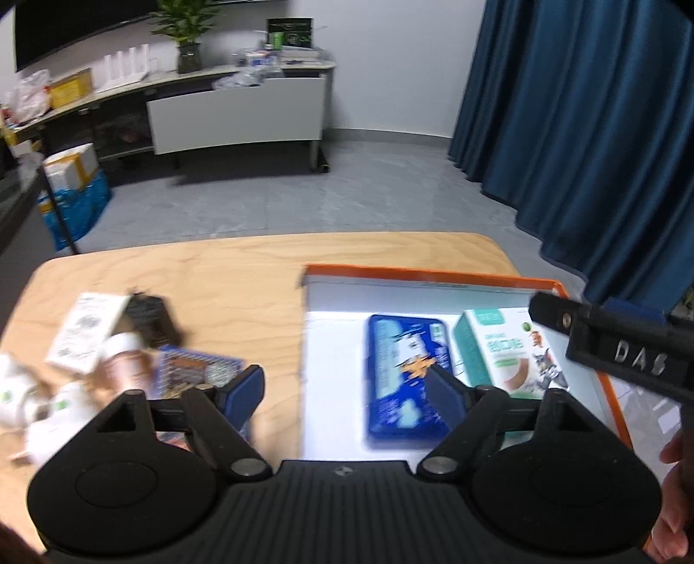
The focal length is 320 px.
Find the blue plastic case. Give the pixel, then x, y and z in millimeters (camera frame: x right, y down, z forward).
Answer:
[405,382], at (36, 50, 187)

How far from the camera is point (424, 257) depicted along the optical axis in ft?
1.087

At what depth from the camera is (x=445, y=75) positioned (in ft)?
4.208

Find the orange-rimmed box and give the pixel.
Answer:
[433, 274]

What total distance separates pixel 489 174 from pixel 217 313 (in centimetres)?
134.4

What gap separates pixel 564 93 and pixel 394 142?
3.112ft

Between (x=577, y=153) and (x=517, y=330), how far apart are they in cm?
104.2

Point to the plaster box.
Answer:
(498,352)

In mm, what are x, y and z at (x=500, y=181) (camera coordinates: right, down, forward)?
(667, -498, 1224)

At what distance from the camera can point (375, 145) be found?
5.022 ft

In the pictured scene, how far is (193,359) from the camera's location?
0.615ft

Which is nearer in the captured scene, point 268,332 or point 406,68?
point 268,332

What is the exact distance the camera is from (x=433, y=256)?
0.333 meters

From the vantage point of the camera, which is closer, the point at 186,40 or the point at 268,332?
the point at 268,332

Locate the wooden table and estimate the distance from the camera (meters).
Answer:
(260, 269), 0.292 meters

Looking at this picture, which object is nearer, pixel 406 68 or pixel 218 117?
pixel 218 117

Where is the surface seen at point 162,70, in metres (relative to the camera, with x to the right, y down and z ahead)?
(-0.815, -1.011, 1.003)

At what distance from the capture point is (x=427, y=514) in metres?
0.046

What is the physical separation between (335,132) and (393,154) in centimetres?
31.3

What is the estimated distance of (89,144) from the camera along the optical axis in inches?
32.98

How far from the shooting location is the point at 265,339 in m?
0.242
